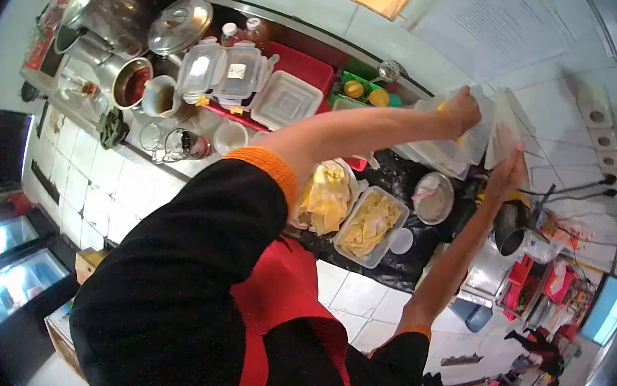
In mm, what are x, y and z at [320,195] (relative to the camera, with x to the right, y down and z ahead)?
(34, 8, 678)

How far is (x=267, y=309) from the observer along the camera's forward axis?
0.682 ft

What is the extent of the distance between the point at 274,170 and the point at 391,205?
62.7cm

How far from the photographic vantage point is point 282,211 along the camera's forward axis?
22.7cm

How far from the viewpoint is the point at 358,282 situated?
1.75 metres

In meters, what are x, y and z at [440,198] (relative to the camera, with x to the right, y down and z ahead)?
(0.491, 0.025, 0.769)

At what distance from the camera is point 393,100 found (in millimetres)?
582

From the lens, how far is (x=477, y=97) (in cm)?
44.0

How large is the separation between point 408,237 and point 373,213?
0.503 ft

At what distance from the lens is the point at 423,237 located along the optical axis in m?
0.77

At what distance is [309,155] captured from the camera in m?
0.27

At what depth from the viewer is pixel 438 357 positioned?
198.9cm

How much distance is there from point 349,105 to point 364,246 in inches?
17.47

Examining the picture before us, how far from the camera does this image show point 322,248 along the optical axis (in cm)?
74.5

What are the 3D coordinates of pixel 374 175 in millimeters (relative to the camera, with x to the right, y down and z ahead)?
(216, -55, 740)
